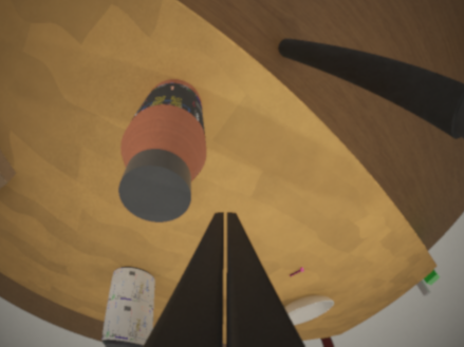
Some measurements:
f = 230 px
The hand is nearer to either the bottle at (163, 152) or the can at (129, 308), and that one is the bottle.
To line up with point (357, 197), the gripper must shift right.
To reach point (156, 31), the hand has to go left.
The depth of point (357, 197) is 28 cm.
